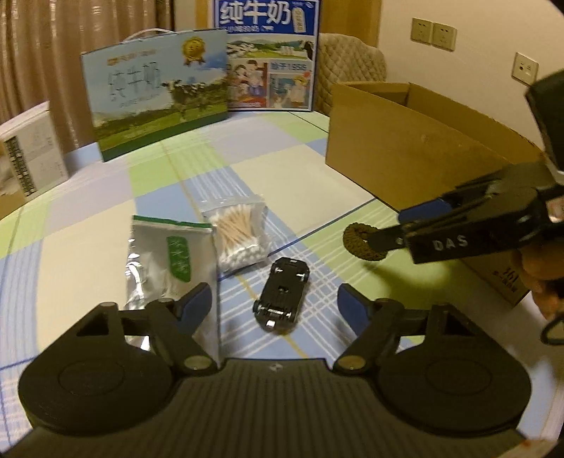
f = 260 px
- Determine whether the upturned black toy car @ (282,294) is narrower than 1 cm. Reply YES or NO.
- NO.
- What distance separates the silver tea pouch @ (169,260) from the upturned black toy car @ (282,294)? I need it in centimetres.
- Approximately 9.1 cm.
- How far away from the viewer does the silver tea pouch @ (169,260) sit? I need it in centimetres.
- Approximately 18.9 cm.
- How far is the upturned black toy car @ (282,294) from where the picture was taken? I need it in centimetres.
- Approximately 20.0 cm.
